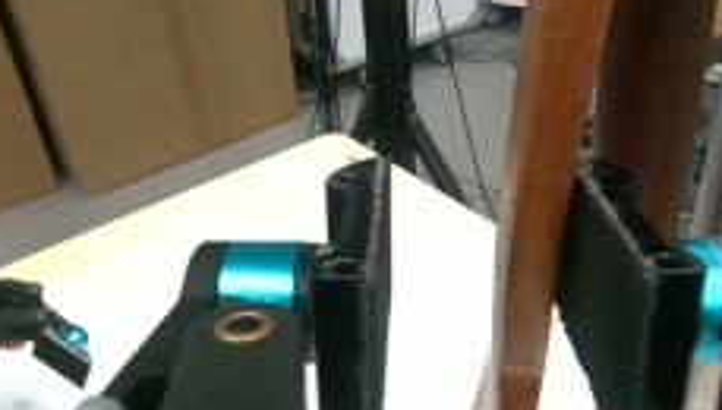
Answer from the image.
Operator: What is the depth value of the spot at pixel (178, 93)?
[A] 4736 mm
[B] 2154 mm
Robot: [B] 2154 mm
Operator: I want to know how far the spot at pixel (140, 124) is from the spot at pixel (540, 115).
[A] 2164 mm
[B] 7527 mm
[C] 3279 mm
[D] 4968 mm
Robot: [A] 2164 mm
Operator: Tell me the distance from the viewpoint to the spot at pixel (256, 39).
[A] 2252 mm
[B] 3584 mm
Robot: [A] 2252 mm
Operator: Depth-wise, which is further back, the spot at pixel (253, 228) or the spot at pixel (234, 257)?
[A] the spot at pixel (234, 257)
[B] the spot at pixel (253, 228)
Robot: [B] the spot at pixel (253, 228)
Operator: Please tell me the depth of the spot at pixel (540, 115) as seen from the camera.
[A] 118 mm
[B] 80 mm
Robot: [B] 80 mm
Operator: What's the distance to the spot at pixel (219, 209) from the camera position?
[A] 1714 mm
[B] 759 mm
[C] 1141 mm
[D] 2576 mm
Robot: [B] 759 mm
